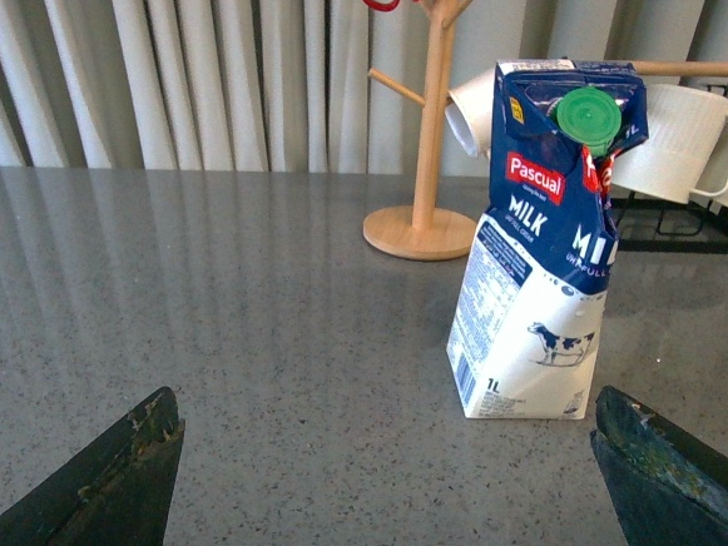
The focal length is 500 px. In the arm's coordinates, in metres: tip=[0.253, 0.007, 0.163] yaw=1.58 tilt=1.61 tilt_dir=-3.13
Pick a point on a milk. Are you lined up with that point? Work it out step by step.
Milk: pixel (540, 249)
Where the gripper would land if it went straight down: below the image
Gap right in the image ≈ 0.097 m
Gap up in the image ≈ 0.153 m
Image right, in the arm's axes = (cos(yaw), sin(yaw)) = (cos(1.58), sin(1.58)) = (-0.009, 1.000)
Image up, in the arm's axes = (-sin(yaw), cos(yaw)) = (-1.000, -0.009)
Move = gap right × image right + gap up × image up = 0.097 × (-0.009, 1.000) + 0.153 × (-1.000, -0.009) = (-0.154, 0.096) m
Target = tip + move = (0.253, 0.007) + (-0.154, 0.096) = (0.099, 0.103) m
Length of the move = √((-0.154)² + 0.096²) = 0.181 m
Lined up (within 0.02 m)? 0.181 ≥ 0.02, so no
